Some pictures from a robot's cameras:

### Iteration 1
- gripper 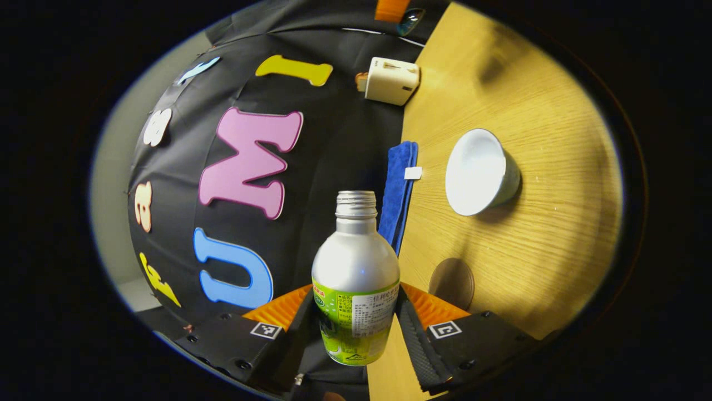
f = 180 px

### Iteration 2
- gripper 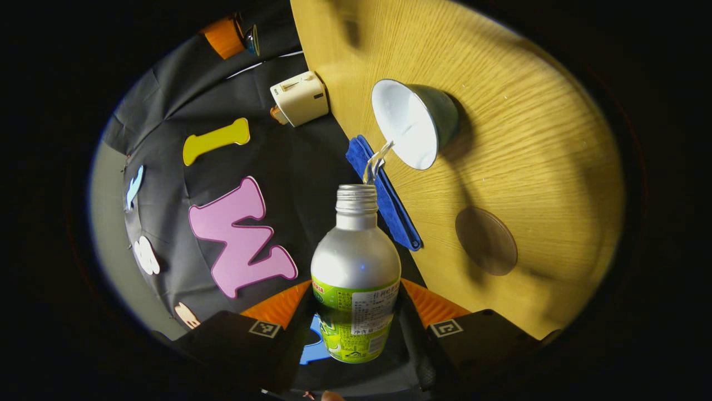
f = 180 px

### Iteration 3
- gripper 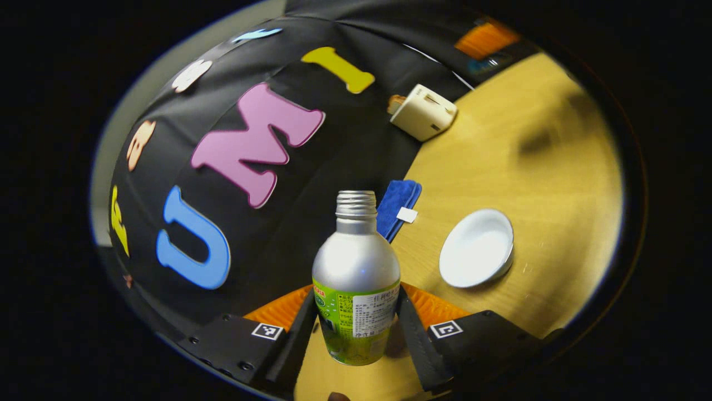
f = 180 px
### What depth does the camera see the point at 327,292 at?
0.095m

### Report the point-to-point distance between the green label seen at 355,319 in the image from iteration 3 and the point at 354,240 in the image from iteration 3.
0.060m

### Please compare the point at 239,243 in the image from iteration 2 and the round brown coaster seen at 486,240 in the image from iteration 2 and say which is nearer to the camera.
the round brown coaster seen at 486,240 in the image from iteration 2

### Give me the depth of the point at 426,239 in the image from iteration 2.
0.383m

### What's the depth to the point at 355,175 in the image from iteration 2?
0.532m

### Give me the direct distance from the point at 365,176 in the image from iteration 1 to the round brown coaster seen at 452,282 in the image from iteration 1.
0.392m

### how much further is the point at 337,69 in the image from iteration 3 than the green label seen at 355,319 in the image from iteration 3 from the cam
0.361m

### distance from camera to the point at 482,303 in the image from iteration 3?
0.117m

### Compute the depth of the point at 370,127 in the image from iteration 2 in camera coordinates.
0.350m

